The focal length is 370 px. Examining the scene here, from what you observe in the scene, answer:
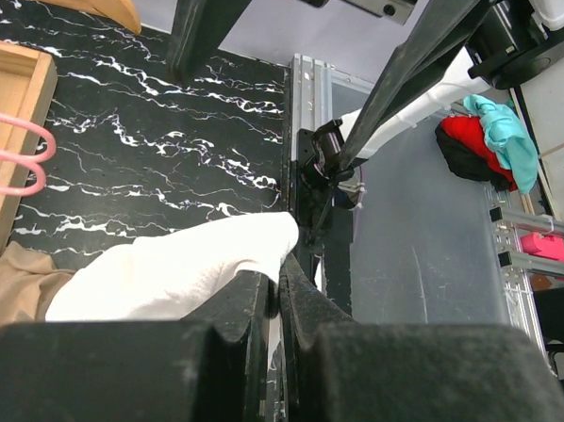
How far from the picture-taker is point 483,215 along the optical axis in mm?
844

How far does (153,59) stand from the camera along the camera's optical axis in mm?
655

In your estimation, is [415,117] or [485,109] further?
[485,109]

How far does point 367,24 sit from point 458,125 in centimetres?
29.8

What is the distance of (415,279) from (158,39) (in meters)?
0.658

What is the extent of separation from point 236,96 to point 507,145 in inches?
22.72

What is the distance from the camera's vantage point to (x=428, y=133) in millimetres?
870

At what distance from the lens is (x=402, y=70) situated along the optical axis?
0.428 ft

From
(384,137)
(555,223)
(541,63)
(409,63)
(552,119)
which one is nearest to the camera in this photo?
(409,63)

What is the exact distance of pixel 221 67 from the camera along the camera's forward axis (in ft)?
2.322

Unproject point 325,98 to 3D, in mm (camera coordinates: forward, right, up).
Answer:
(781, 92, 238)

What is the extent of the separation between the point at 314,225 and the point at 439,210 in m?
0.319

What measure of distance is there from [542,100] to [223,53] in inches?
87.35

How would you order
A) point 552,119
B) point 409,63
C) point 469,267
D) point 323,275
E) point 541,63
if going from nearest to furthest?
point 409,63 < point 541,63 < point 323,275 < point 469,267 < point 552,119

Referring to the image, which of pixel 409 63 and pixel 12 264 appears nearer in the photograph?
pixel 409 63

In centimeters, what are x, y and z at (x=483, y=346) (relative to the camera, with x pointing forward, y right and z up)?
(3.2, 1.8, -1.2)

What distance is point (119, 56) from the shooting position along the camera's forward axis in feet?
2.070

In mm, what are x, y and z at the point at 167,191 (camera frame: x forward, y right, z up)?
(578, -180, 30)

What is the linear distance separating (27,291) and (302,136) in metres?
0.498

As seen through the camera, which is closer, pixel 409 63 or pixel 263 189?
pixel 409 63

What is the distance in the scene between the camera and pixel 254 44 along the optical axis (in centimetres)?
74.0

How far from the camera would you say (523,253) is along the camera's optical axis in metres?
0.815

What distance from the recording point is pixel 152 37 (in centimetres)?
67.1
